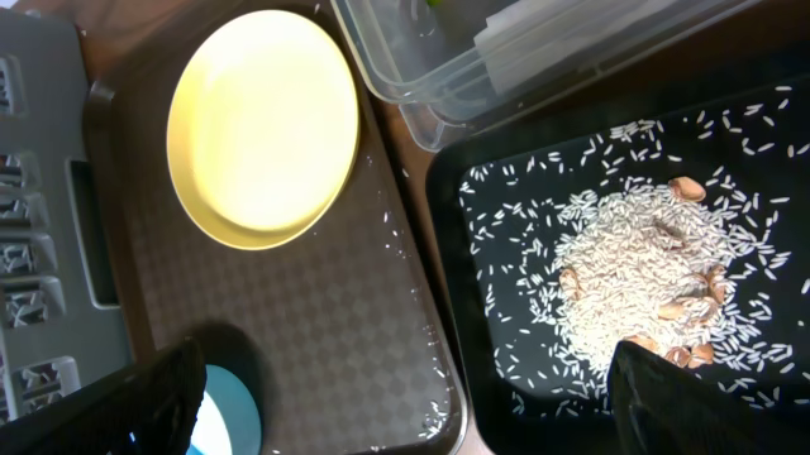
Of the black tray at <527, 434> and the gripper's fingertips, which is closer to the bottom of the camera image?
the black tray at <527, 434>
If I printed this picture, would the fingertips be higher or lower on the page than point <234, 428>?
higher
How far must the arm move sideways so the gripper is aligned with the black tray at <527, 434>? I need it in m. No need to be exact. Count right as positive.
0.08
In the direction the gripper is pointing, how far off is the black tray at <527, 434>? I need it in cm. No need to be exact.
10
